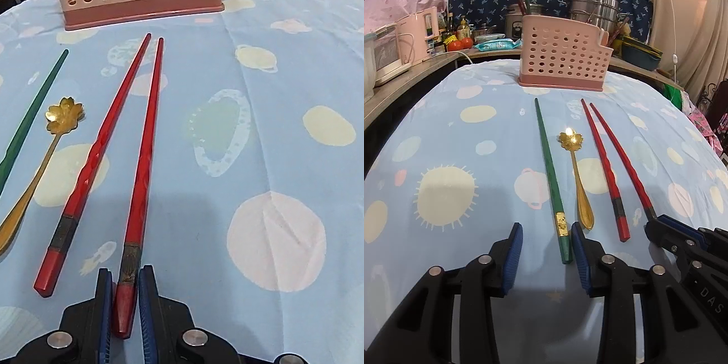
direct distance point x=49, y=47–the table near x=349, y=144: 287 mm
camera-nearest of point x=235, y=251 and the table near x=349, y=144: point x=235, y=251
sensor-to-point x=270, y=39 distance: 253 mm
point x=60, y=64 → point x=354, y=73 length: 253 mm
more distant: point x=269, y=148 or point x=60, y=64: point x=60, y=64
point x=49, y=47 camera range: 285 mm
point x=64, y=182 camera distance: 163 mm
